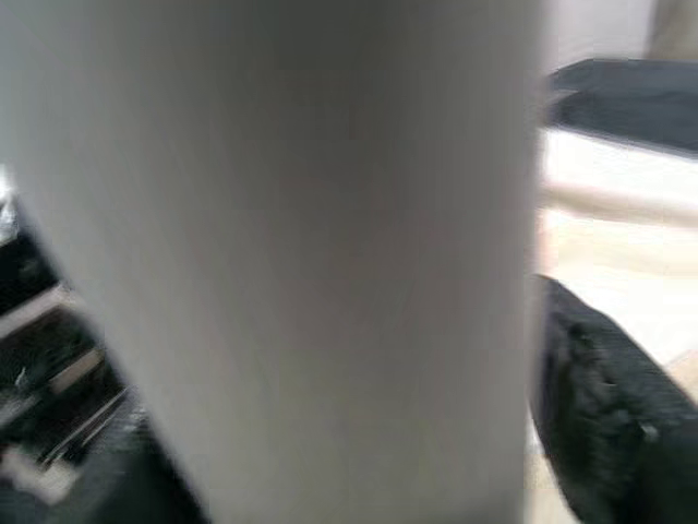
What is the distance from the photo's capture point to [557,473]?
0.069 m

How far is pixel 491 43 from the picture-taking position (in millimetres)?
39

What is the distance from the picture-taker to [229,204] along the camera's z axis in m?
0.041

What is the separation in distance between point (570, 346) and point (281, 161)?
47 millimetres

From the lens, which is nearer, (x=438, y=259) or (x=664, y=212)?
(x=438, y=259)

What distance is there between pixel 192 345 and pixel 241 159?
0.071 feet

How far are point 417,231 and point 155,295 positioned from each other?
28 millimetres

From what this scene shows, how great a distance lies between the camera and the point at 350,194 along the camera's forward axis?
42mm

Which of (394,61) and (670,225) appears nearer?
(394,61)

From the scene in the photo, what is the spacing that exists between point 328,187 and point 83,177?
2.3 centimetres

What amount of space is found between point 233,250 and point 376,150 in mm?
17

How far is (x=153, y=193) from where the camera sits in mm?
41

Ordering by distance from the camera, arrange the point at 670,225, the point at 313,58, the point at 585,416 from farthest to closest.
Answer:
the point at 670,225, the point at 585,416, the point at 313,58

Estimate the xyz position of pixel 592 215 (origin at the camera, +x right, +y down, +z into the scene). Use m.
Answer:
(0.170, -0.028, 0.307)

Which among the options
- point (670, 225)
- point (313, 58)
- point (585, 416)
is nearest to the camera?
point (313, 58)

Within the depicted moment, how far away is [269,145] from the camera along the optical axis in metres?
0.040

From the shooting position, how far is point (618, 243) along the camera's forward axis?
0.286 metres

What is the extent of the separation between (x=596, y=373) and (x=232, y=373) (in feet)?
0.152

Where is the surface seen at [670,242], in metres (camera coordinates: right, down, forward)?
(0.193, -0.008, 0.264)

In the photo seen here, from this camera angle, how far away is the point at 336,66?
0.037 meters

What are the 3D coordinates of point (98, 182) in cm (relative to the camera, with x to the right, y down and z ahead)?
(-2.3, -0.7, 4.1)

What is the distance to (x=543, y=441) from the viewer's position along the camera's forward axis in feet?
0.230
